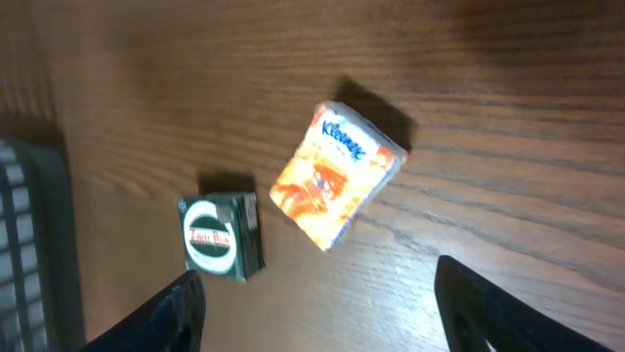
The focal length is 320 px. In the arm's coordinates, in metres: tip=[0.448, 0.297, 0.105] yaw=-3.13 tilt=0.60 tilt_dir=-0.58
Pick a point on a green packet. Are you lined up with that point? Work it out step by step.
Green packet: pixel (218, 214)
Spot straight below the gripper: (402, 214)
Error right in the image ≈ -0.129 m
Error up in the image ≈ -0.011 m
Image right, in the arm's axes = (cos(yaw), sin(yaw)) = (cos(-3.13), sin(-3.13)) = (-1.000, -0.012)
Image up, in the arm's axes = (-sin(yaw), cos(yaw)) = (0.012, -1.000)
Move = error right × image right + error up × image up = -0.129 × (-1.000, -0.012) + (-0.011) × (0.012, -1.000) = (0.129, 0.013) m
Target = tip + move = (0.448, 0.297) + (0.129, 0.013) = (0.577, 0.310) m
Distance to move = √(0.129² + 0.013²) = 0.130 m
Lined up (within 0.02 m)? 0.130 ≥ 0.02, so no
